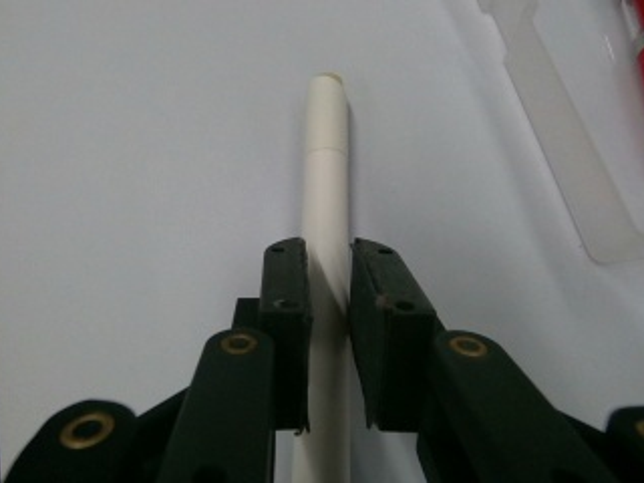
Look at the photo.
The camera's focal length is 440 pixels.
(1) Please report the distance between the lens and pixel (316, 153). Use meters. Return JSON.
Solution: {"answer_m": 0.111}
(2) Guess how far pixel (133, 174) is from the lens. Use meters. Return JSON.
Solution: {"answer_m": 0.137}
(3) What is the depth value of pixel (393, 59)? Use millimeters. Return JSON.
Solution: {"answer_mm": 151}
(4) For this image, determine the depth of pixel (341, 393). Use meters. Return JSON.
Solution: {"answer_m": 0.086}
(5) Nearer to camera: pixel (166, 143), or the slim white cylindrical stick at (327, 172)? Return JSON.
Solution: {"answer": "slim white cylindrical stick at (327, 172)"}
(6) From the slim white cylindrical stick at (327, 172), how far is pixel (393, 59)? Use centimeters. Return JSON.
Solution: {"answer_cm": 6.7}
